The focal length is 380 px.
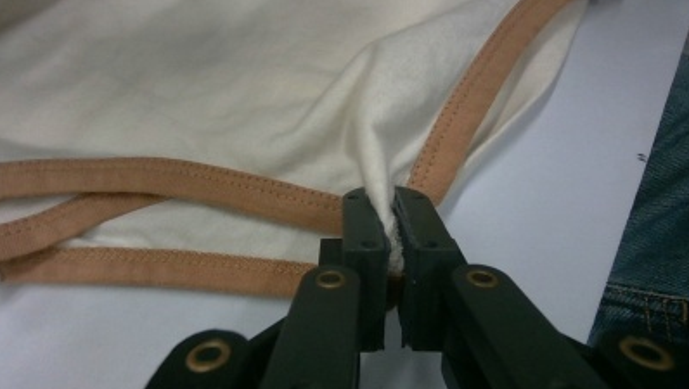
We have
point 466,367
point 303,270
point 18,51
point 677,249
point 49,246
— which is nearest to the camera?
point 466,367

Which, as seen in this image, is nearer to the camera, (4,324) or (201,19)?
(4,324)

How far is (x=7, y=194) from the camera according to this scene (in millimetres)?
120

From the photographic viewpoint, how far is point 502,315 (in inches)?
2.36

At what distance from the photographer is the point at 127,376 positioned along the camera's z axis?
99 mm

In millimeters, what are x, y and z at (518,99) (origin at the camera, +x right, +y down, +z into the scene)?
(62, -34, 132)

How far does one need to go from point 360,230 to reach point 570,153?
87mm

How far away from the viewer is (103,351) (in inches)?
4.02

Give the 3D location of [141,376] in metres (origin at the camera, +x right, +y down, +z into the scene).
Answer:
(-0.054, 0.048, 0.099)

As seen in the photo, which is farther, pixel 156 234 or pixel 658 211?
pixel 658 211

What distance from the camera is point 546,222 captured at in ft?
0.38

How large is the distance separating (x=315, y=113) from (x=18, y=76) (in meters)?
0.11

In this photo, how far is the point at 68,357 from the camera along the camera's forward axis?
10.2 cm

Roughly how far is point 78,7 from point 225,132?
93 millimetres

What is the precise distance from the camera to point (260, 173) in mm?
109

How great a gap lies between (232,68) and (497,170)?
0.10m

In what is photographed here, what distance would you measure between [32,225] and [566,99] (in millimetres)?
182

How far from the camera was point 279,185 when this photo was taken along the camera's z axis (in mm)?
98

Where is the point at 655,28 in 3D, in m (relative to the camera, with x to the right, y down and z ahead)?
(0.127, -0.068, 0.150)

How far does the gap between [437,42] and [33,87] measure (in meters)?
0.14

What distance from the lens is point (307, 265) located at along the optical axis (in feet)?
0.30

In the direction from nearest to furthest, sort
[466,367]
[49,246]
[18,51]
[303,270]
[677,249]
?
[466,367]
[303,270]
[49,246]
[18,51]
[677,249]

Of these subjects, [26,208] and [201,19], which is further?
[201,19]
